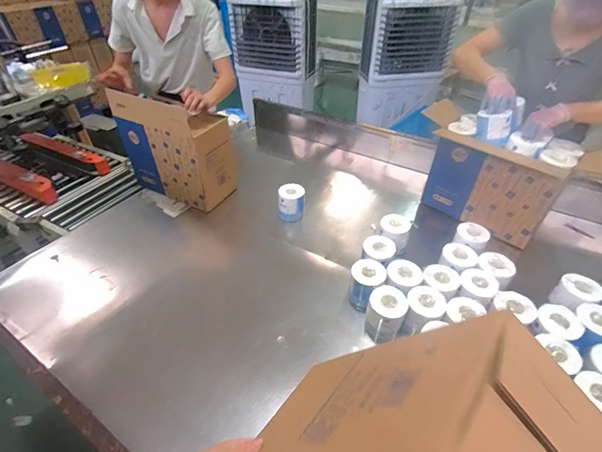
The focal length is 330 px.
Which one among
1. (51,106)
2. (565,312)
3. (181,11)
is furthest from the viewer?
(51,106)

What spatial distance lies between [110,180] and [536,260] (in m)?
2.123

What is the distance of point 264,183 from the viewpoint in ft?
7.136

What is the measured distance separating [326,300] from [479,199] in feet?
2.232

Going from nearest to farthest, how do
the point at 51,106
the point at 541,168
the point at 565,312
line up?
the point at 565,312 → the point at 541,168 → the point at 51,106

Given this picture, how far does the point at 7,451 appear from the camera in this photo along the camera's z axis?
1457 millimetres

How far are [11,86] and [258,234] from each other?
1391mm

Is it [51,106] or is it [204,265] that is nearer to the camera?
[204,265]

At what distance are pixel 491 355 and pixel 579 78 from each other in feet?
4.082

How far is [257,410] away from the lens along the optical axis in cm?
78.5

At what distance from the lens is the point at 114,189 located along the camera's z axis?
1848mm

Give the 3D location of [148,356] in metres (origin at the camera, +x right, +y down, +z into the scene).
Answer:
(-0.405, 0.346, 0.879)

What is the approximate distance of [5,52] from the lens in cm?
177.1

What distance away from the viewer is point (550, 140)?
1.077m

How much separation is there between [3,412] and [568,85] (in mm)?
2632

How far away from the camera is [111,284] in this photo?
114.7 cm

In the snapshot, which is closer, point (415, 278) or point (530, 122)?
point (415, 278)

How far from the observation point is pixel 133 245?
1.274 metres

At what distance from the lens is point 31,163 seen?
1833mm

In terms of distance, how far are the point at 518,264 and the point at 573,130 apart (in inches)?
23.29

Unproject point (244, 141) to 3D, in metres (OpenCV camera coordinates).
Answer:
(-0.338, -0.504, 1.973)

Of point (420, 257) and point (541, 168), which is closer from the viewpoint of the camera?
point (541, 168)

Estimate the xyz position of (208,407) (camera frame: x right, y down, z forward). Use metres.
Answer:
(-0.219, 0.430, 0.785)
